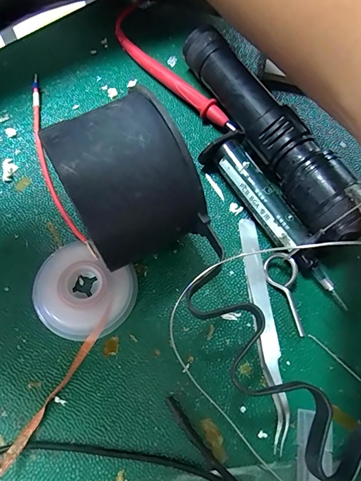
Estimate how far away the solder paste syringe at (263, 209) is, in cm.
19.4
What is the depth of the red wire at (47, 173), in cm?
20.9
